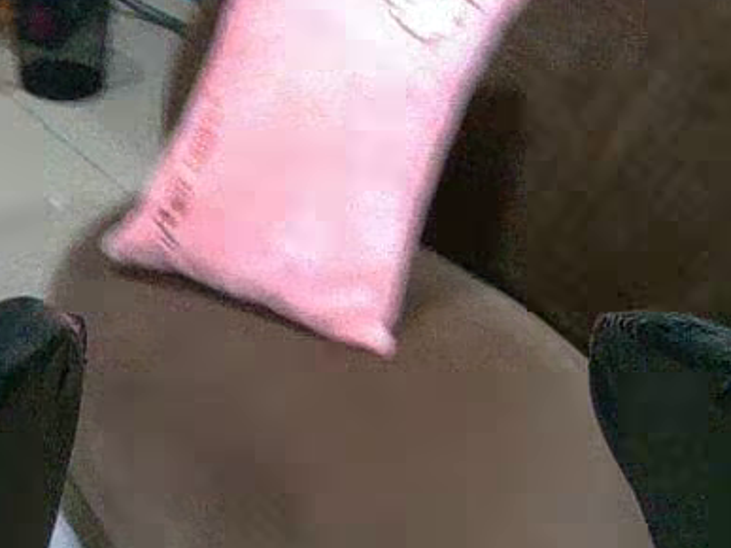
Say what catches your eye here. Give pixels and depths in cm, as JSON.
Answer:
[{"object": "pink pillow", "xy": [316, 142], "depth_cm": 65.2}]

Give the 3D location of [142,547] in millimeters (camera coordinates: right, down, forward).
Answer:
(-158, 193, 522)

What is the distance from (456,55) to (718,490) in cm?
64.3

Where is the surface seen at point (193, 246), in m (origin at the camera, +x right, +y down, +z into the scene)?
(-0.151, -0.024, 0.654)

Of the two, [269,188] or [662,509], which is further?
[269,188]

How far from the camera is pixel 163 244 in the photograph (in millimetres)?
661

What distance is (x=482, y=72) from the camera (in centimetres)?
82.3

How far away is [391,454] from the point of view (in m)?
0.602

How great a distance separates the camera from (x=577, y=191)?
791mm

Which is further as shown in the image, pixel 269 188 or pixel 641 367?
pixel 269 188

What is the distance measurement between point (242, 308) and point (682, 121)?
446 mm

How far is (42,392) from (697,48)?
2.573 ft

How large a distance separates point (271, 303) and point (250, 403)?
0.329ft

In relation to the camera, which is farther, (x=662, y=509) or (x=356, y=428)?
(x=356, y=428)

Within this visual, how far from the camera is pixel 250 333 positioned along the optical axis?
2.156ft

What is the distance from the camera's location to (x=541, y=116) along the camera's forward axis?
805mm

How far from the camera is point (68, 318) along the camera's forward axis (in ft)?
0.301

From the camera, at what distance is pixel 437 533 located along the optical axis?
561 mm
